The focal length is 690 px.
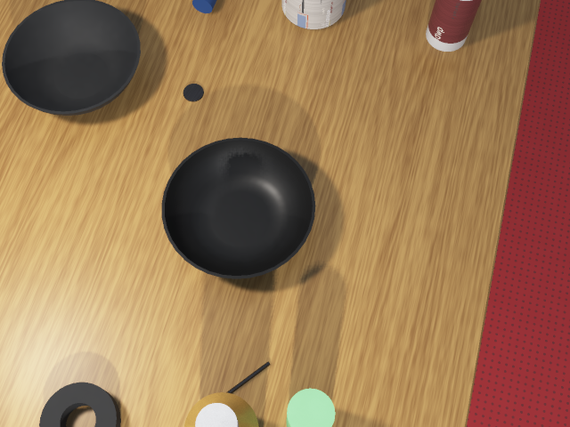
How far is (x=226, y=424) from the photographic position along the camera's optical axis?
19.24 inches

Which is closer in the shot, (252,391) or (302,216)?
(252,391)

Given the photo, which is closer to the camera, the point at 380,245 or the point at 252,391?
the point at 252,391

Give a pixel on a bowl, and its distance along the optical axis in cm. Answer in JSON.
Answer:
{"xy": [71, 57], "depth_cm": 77.9}

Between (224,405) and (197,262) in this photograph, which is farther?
(197,262)

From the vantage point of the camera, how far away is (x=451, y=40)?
770mm

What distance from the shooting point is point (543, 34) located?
1.623 metres

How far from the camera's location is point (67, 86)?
0.764m

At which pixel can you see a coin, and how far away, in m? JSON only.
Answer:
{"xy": [193, 92], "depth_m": 0.764}

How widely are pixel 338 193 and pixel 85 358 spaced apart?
0.300 m

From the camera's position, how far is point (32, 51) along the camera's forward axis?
763mm

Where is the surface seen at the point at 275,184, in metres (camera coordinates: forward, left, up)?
(0.711, 0.010, 0.030)

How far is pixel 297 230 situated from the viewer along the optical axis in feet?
2.239

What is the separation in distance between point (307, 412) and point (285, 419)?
7.3cm

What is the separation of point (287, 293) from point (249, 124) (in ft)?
0.633

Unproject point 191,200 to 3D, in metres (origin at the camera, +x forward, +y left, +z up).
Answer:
(0.702, 0.096, 0.013)

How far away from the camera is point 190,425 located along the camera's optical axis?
520 millimetres

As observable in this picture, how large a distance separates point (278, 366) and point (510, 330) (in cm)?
83.3

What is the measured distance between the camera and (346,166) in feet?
2.399
